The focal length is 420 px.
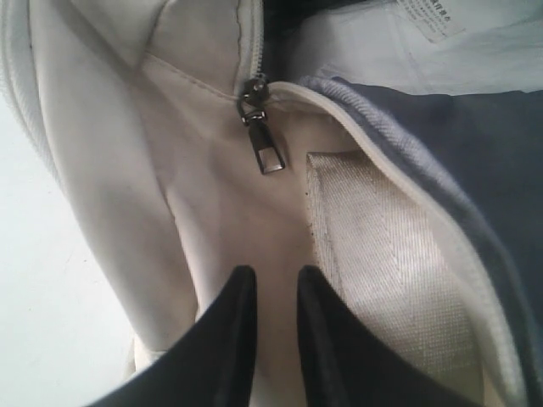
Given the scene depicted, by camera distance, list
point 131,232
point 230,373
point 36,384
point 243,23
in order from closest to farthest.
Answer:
point 230,373
point 131,232
point 243,23
point 36,384

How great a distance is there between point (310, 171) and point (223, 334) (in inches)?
3.21

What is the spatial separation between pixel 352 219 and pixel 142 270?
6.8 cm

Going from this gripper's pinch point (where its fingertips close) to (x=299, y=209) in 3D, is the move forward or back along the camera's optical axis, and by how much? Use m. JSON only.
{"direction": "forward", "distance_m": 0.030}

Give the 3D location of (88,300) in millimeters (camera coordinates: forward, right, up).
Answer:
(263, -113, -72)

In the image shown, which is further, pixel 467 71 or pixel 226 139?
pixel 467 71

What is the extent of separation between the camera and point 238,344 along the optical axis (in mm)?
79

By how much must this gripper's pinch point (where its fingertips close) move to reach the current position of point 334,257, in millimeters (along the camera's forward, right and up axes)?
(18, 20, 8)

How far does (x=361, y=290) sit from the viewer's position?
130 millimetres

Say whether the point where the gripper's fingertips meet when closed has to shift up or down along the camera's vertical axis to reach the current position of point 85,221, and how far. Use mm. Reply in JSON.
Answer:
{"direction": "up", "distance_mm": 22}

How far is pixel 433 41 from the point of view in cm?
27.5

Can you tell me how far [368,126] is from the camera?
12.6 centimetres

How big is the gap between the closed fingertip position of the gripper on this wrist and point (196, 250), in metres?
0.028

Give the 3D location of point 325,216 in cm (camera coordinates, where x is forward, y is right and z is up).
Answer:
(14.3, 1.9, -1.1)

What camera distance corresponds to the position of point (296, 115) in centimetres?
15.9

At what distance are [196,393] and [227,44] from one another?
0.113 metres

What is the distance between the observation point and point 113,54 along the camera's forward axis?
128mm

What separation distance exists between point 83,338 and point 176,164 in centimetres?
16.6

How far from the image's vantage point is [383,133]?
125mm

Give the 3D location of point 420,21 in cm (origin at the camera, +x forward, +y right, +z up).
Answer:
(28.4, 10.1, 11.0)

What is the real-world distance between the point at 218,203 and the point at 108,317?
0.157 metres

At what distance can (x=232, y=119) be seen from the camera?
15.3cm

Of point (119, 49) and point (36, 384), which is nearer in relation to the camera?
point (119, 49)

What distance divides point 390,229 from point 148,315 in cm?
7.8

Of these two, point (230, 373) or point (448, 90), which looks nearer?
point (230, 373)

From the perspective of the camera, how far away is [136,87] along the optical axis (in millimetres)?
133

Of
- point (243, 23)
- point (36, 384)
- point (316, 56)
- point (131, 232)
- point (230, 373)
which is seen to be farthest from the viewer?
point (316, 56)
